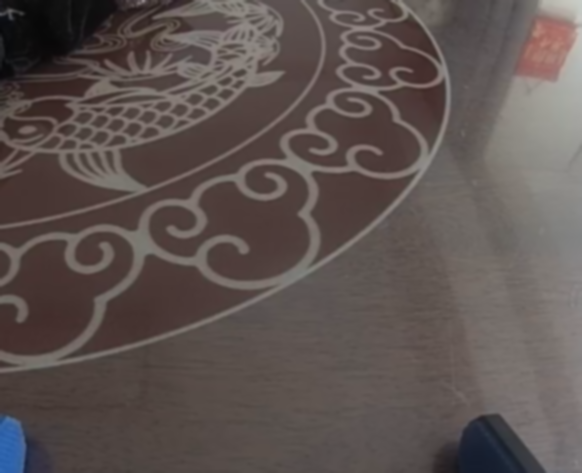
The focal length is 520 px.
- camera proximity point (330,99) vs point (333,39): point (330,99)
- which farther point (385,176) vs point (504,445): point (385,176)
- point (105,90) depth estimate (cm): 20
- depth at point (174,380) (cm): 13
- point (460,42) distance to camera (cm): 25
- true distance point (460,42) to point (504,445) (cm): 22
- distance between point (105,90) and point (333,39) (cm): 11
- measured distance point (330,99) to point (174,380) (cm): 13
